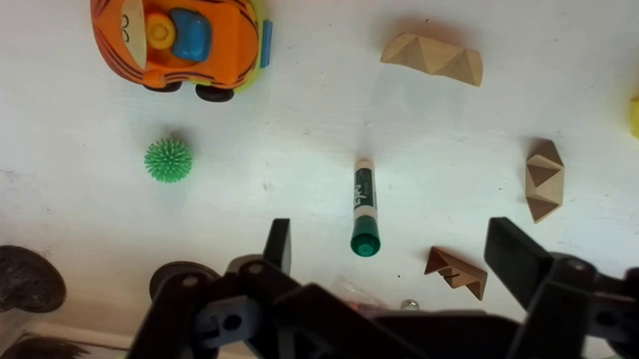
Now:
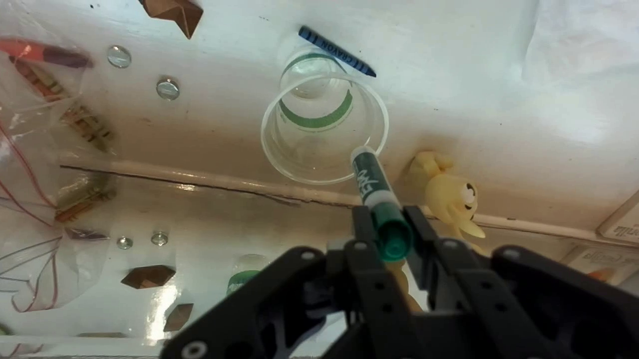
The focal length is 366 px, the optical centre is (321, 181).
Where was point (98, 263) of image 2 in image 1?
out of view
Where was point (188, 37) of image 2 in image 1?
[480, 299]
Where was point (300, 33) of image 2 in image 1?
hidden
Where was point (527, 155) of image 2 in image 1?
out of view
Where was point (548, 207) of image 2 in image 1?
out of view
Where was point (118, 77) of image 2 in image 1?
hidden
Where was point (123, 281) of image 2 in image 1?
out of view
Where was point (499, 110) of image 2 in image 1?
out of view
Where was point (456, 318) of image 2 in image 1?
on the gripper
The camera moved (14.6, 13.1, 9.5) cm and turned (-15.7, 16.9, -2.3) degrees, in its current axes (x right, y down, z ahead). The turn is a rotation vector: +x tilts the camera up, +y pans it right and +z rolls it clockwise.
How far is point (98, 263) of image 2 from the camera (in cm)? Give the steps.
Same point in image 1: out of view, so can't triangulate
Depth by eye ≈ 44.3 cm
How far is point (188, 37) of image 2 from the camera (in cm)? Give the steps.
Same point in image 1: (480, 299)
Lens distortion: small
Without the rotation = (480, 299) rotated by (15.7, -16.9, 2.3) degrees = (356, 193)
Disparity in x = 356 - 188 = 168 px
Pixels from centre = 356 - 321 = 35 px
Depth = (focal length · move right - pixels from centre · move ahead) / disparity = (366 · 14.6 - 35 · 9.5) / 168 = (5343.6 - 332.5) / 168 = 5011.1 / 168 = 29.8 cm
